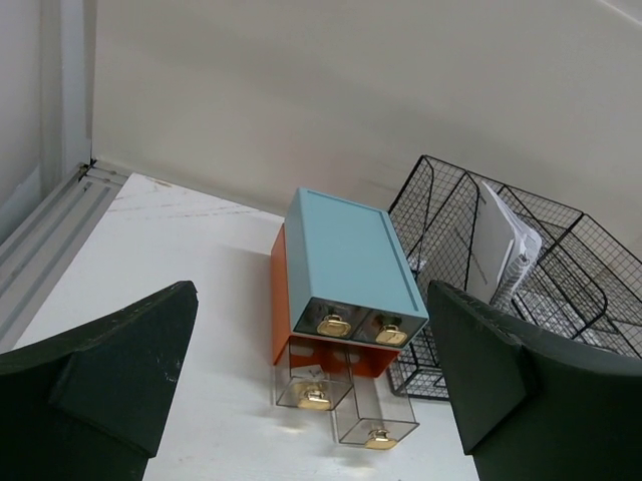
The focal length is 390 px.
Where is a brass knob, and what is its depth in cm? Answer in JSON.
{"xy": [377, 441], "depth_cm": 46.4}
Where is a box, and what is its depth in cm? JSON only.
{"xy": [353, 291], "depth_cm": 47.9}
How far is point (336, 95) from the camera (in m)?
0.672
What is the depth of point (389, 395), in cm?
56.7
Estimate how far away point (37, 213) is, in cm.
58.3
